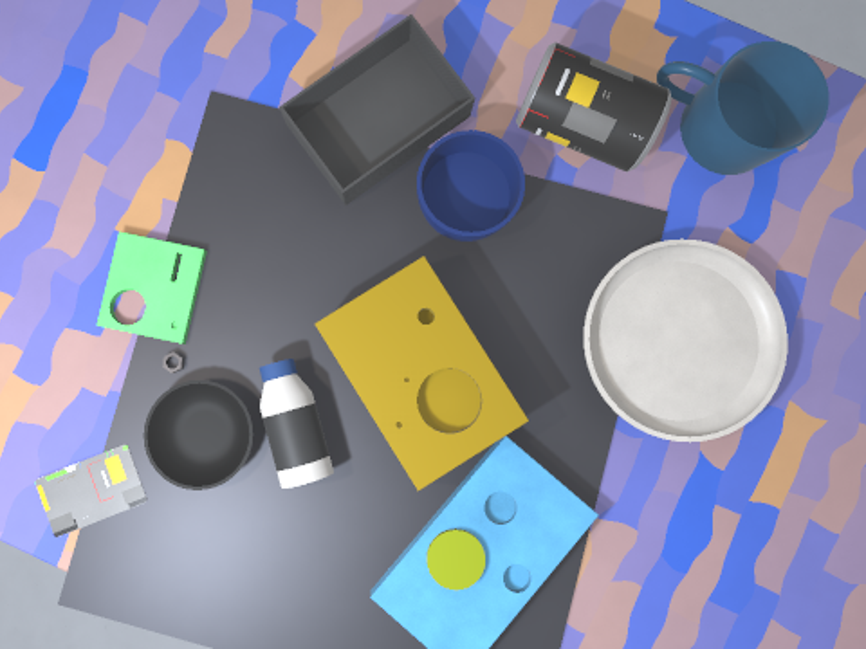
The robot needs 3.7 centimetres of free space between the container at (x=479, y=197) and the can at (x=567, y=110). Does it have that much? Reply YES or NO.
NO
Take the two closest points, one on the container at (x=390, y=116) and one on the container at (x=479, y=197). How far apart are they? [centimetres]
1.1 centimetres
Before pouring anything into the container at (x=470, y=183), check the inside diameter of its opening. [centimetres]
8.4 centimetres
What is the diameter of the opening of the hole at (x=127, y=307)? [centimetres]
3.2 centimetres
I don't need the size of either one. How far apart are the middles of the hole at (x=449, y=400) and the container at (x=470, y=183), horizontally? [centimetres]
18.3 centimetres
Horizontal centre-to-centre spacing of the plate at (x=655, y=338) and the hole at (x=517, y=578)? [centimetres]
24.9 centimetres
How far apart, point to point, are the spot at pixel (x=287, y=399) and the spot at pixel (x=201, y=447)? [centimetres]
10.1 centimetres
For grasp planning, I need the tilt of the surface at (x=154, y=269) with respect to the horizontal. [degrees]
0 degrees
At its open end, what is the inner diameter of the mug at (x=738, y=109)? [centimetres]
8.7 centimetres
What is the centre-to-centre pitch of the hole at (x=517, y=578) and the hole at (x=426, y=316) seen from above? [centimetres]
23.1 centimetres
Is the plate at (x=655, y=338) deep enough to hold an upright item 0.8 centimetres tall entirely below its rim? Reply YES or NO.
YES
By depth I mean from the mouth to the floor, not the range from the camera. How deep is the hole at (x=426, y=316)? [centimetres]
1.4 centimetres
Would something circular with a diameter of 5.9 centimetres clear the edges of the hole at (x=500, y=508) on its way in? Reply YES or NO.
NO
